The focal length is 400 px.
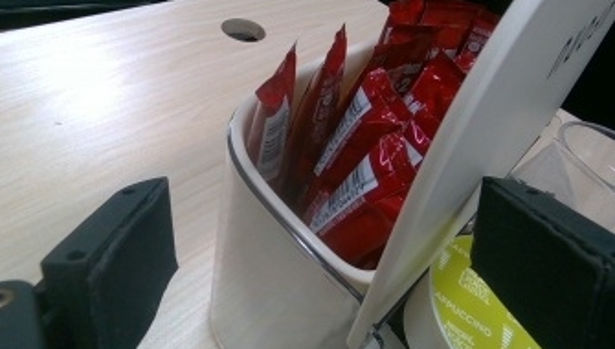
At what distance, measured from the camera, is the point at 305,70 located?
0.458 feet

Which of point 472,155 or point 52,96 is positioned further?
point 52,96

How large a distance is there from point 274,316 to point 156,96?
0.808 feet

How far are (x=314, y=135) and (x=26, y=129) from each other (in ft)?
0.770

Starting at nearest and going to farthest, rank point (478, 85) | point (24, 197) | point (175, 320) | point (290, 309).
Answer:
point (478, 85), point (290, 309), point (175, 320), point (24, 197)

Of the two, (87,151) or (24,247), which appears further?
(87,151)

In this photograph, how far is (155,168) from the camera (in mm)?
274

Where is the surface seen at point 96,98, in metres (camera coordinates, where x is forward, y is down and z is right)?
(0.304, -0.061, -0.168)

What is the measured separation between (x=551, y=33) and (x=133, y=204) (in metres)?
0.079

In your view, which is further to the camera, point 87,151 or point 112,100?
point 112,100

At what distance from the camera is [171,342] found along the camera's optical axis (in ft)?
0.664

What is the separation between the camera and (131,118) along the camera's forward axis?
11.80 inches

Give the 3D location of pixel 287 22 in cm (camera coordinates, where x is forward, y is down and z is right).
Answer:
(46.9, -18.0, -2.5)

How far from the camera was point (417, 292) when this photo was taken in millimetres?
135

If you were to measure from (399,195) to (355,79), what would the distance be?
0.069 m

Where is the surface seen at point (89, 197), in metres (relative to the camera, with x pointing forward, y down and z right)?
(0.245, 0.015, -0.140)

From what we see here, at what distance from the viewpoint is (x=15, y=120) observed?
269 mm

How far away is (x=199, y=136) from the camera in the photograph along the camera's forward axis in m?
0.306

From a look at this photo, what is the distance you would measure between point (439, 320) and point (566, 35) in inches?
3.20

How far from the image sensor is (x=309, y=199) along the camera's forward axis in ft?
0.499

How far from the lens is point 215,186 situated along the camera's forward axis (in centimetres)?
27.8

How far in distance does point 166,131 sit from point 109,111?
47 mm

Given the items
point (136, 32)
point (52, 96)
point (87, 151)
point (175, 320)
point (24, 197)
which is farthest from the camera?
point (136, 32)
